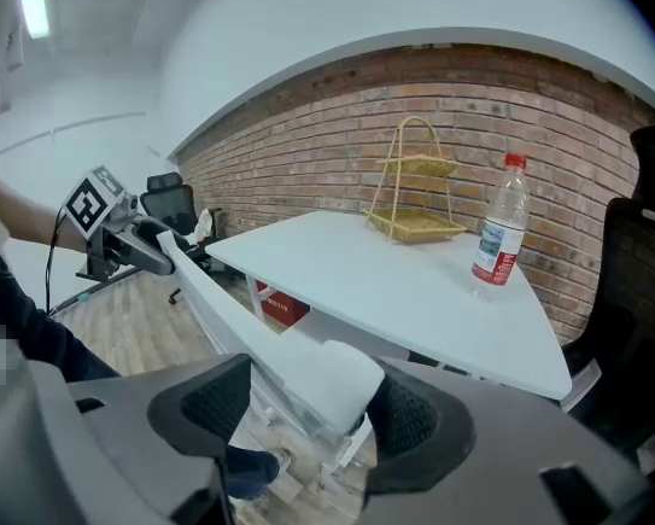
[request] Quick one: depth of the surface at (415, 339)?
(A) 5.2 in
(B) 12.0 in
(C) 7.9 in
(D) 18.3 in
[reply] (C) 7.9 in
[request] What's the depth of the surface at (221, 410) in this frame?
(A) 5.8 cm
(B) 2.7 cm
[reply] (A) 5.8 cm
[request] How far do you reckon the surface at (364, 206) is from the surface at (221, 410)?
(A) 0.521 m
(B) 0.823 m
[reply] (B) 0.823 m
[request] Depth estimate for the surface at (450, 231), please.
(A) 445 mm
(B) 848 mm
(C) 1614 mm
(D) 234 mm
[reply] (A) 445 mm
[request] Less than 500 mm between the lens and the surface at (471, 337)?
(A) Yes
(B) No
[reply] (A) Yes
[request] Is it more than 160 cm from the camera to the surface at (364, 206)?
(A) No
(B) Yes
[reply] (A) No
